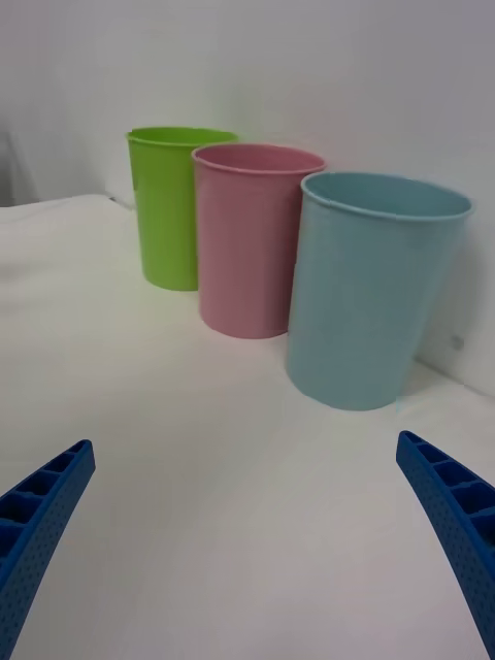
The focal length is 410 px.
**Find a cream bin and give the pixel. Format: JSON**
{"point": null}

**Say the depth of the spot at pixel <180, 507>. (in mm) Format: JSON**
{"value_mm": 343}

**What distance separates the light blue bin at <370, 309> from the camera in mm? Format: JSON**
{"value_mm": 379}

